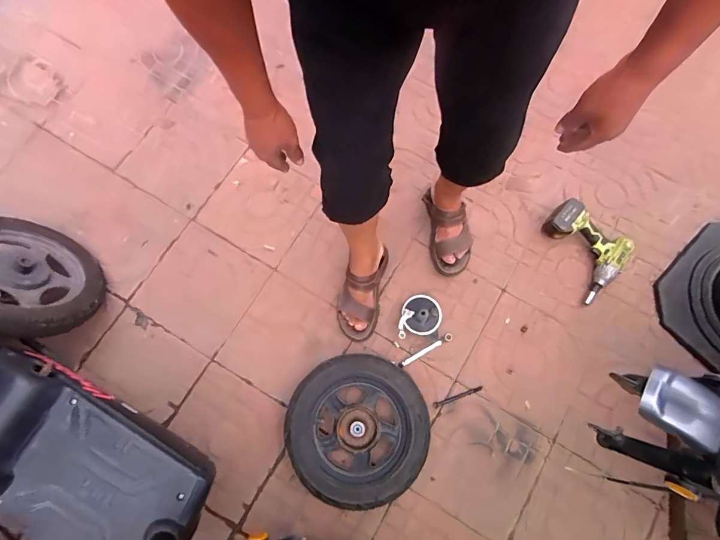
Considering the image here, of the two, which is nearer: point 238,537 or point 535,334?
point 238,537

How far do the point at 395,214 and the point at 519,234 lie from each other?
1.227 ft

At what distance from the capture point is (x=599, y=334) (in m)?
1.129

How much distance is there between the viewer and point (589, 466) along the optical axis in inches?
41.46

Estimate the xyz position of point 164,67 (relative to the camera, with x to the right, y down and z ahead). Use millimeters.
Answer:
(-652, -674, 1359)

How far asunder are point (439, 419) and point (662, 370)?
0.561 m

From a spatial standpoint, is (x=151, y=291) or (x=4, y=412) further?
(x=151, y=291)

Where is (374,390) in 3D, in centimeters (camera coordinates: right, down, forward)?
(3.8, 31.3, 106.1)

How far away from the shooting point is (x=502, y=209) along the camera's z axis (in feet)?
4.054

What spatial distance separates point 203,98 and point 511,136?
105.0 cm

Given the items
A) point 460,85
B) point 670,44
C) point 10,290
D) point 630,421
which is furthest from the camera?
point 630,421

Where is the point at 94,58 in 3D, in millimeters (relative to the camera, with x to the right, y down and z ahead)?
(-887, -706, 1363)

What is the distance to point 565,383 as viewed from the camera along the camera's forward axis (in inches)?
43.10

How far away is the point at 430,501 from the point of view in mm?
1018

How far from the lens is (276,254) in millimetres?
1190

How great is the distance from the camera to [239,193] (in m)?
1.241

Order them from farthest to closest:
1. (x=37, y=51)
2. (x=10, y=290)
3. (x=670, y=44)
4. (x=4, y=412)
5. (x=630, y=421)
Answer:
1. (x=37, y=51)
2. (x=630, y=421)
3. (x=10, y=290)
4. (x=4, y=412)
5. (x=670, y=44)

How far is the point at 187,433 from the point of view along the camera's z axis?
1.055 metres

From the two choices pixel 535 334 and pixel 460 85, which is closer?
pixel 460 85

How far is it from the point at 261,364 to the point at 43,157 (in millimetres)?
946

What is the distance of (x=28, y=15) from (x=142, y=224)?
0.967m

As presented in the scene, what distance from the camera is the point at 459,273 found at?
116.8 centimetres

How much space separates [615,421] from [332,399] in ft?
2.448
